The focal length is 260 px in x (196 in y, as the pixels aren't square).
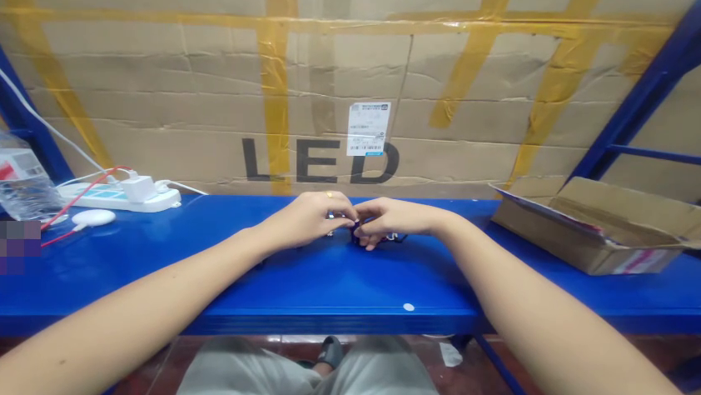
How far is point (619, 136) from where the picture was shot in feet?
2.038

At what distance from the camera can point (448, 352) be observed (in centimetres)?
101.9

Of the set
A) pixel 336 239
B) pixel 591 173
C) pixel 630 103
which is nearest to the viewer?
pixel 336 239

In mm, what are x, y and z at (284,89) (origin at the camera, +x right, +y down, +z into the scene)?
(-120, -252, 483)

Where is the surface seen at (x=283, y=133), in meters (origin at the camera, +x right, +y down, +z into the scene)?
(-0.136, -0.166, 0.529)

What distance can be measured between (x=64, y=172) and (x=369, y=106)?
0.648 metres

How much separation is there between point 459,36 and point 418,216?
0.408 m

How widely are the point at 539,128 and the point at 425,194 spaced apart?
0.269 metres

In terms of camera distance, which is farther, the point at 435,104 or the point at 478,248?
the point at 435,104

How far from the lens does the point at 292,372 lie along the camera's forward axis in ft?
1.973

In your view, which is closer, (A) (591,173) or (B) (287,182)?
(B) (287,182)

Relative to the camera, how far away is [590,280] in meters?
0.398

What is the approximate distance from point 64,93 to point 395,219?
630 millimetres

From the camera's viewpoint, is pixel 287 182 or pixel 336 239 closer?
pixel 336 239

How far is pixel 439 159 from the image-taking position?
2.008 feet

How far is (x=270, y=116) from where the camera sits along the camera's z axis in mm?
508

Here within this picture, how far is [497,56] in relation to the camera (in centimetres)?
51.1

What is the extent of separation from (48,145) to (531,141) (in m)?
0.981

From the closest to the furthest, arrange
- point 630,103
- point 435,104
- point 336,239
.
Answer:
point 336,239, point 435,104, point 630,103

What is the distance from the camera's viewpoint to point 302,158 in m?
0.564

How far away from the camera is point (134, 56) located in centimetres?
41.8

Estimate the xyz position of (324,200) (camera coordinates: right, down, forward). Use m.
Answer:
(-0.033, 0.006, 0.313)

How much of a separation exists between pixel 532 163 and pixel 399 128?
1.090ft
